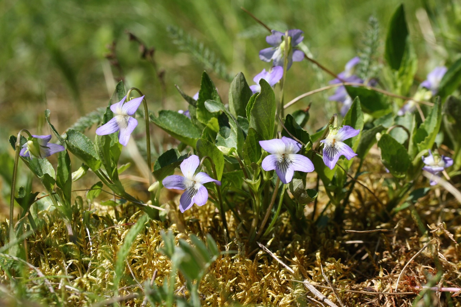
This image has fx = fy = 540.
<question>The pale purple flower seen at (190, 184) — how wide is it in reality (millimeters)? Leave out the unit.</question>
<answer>21</answer>
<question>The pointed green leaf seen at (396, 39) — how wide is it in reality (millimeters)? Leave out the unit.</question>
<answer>10</answer>
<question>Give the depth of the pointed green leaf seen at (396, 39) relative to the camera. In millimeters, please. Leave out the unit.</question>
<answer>276</answer>
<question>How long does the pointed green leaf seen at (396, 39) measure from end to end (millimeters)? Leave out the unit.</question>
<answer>33</answer>
